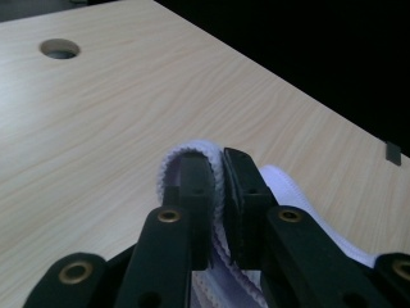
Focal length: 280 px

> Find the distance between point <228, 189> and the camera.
94 mm.
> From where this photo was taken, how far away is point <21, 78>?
300 mm.
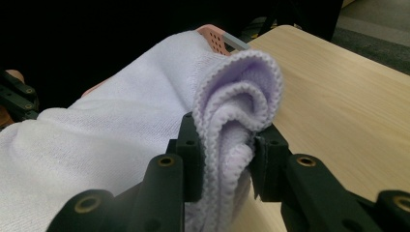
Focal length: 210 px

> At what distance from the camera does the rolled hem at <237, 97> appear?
89 mm.
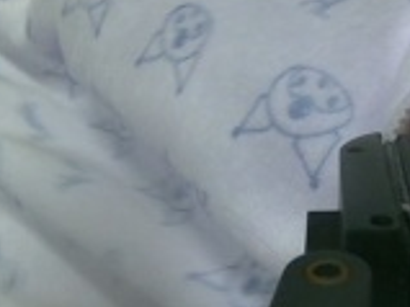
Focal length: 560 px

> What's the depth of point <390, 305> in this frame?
76 mm.
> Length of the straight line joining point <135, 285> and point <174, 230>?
20 mm.
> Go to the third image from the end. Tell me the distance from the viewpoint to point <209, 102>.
375 mm.
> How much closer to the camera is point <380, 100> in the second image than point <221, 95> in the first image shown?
86 mm.
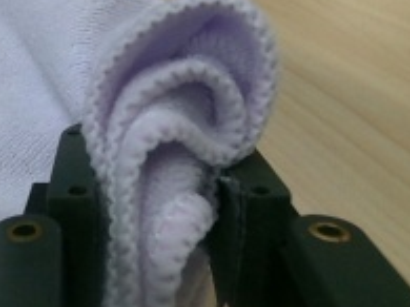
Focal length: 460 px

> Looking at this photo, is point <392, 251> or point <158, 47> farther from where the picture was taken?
Point <392, 251>.
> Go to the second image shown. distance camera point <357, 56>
374 mm.
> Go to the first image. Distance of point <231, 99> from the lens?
395 mm.
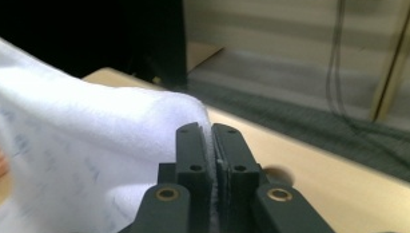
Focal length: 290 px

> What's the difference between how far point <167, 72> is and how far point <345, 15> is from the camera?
334 mm.
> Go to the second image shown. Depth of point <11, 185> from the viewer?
115 mm.
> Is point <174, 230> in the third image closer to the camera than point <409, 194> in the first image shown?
Yes.
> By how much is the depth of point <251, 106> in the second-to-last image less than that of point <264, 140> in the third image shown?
54 mm.
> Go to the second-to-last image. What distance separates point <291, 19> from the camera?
307 mm.
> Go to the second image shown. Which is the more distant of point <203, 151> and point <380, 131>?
Point <380, 131>.
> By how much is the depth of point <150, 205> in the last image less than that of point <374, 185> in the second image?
179 mm.
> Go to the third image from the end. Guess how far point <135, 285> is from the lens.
177 mm.
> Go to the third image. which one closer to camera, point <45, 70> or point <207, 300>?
Point <207, 300>.
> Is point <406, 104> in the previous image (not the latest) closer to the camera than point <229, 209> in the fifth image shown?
No.
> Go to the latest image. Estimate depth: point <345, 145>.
1349 mm.
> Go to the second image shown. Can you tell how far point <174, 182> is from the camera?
61 mm.
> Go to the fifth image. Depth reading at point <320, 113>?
1551 mm.
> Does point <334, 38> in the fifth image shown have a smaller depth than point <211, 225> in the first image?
No.
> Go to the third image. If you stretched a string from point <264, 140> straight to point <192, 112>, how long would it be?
28 mm.
